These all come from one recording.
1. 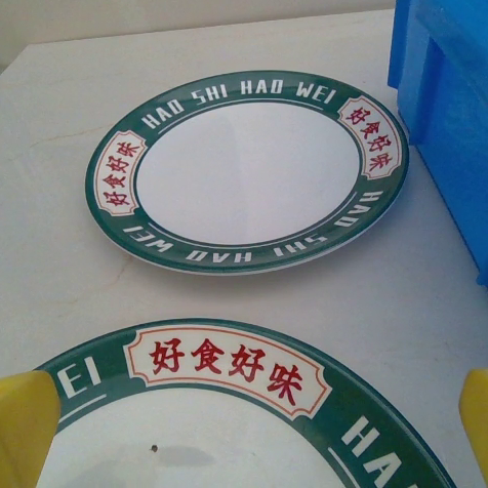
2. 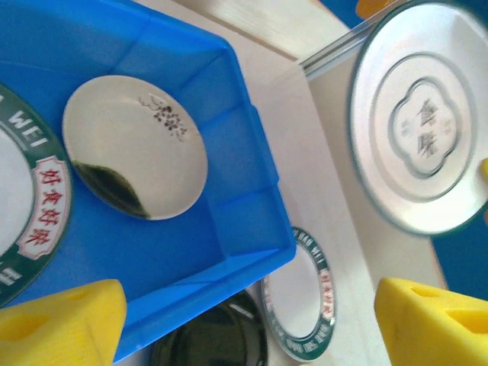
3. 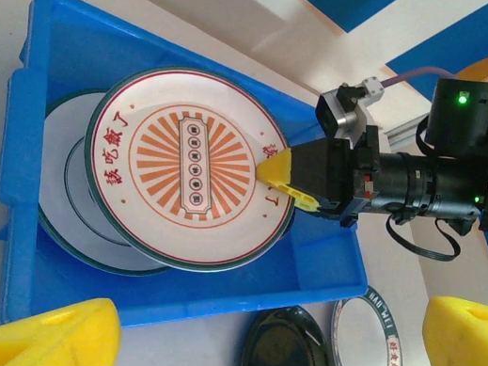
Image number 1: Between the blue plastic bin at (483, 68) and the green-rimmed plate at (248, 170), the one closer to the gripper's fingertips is the blue plastic bin.
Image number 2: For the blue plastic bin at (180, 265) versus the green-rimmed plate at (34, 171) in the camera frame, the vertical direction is down.
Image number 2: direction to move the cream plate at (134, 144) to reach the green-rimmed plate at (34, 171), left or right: left
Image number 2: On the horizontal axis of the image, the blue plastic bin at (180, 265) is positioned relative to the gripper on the left.
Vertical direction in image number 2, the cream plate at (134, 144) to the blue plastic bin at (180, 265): down.
